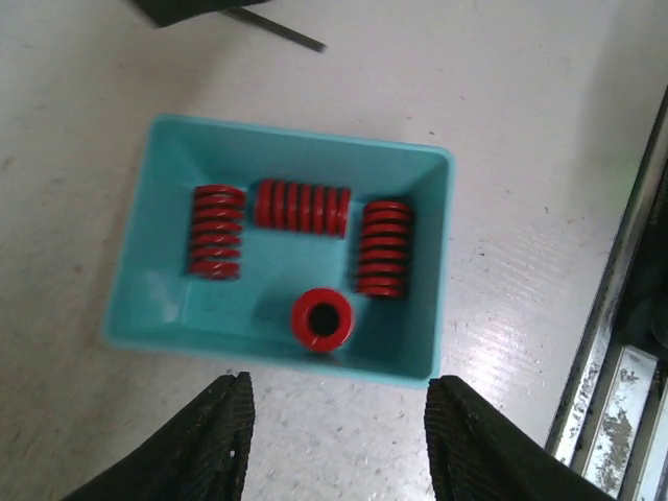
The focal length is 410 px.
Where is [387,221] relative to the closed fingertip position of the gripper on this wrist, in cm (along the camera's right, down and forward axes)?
(2.6, -5.2, 13.3)

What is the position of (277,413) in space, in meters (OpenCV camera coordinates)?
(-0.036, 0.091, 0.232)

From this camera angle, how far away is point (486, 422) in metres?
0.069

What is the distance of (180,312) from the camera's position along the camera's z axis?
0.237m

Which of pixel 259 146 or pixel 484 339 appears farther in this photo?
pixel 484 339

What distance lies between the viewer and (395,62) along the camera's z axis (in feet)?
0.907

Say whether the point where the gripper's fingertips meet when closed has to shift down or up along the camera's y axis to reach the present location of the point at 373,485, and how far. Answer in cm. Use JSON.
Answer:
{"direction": "down", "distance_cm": 9.5}

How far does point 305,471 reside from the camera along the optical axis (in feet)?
0.744

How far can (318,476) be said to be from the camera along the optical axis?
0.226m

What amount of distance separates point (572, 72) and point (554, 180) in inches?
3.22

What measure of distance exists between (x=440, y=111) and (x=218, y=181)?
0.152m

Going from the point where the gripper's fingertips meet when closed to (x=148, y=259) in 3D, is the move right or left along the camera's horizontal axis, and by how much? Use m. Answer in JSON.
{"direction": "left", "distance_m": 0.094}

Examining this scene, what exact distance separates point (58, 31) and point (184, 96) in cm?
10.3

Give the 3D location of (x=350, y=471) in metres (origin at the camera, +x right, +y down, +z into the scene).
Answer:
(0.005, 0.121, 0.227)

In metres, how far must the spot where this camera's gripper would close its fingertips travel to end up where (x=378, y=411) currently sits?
0.151

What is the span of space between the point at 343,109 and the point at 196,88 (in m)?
0.100

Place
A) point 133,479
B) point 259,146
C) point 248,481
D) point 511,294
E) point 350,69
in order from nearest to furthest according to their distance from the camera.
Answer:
point 133,479
point 259,146
point 248,481
point 511,294
point 350,69

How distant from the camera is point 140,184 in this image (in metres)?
0.184

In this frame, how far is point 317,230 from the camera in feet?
0.753

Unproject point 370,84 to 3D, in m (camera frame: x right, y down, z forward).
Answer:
(0.020, -0.115, 0.273)

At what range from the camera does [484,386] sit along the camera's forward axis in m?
0.237

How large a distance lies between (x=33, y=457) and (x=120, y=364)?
0.066 meters

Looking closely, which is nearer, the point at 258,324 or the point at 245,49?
the point at 258,324

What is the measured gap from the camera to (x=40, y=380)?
0.234 m

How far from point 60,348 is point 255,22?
0.803ft

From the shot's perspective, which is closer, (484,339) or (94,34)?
(484,339)

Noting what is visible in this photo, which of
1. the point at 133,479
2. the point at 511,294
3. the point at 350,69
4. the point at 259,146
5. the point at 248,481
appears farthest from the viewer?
the point at 350,69
